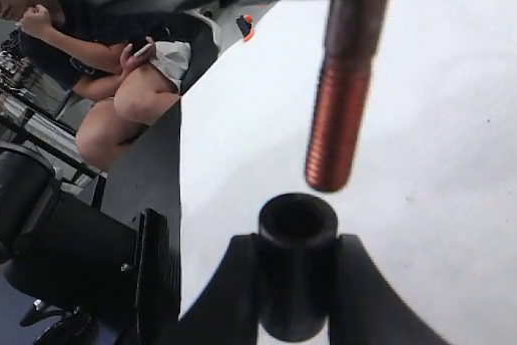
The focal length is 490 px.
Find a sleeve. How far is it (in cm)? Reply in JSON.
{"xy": [297, 267], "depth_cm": 10.5}
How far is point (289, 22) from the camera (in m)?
0.57
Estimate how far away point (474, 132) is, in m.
0.29
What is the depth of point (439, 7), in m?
0.38
